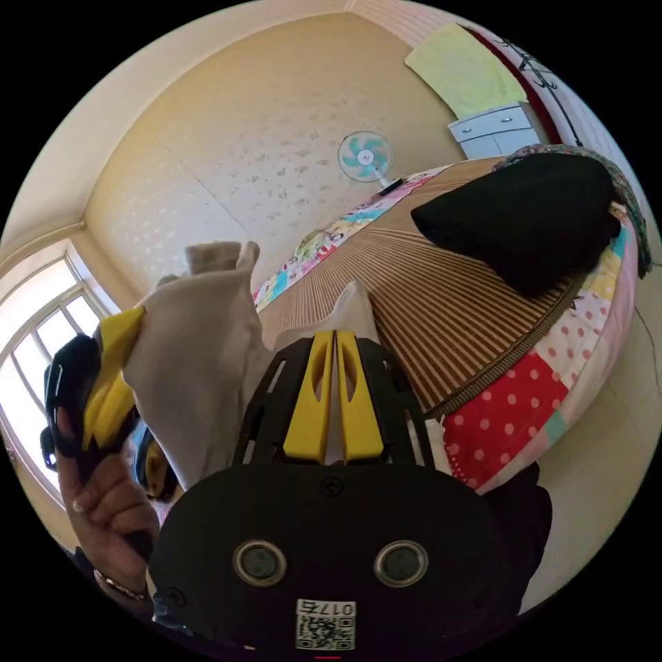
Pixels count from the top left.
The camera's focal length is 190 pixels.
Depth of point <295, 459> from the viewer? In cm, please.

5.8 cm

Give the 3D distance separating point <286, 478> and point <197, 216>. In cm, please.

199.0 cm

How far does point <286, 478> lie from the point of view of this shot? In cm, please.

4.6 cm

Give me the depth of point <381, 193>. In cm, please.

114.4 cm

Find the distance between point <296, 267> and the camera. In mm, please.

1195 mm

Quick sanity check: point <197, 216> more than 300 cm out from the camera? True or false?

false

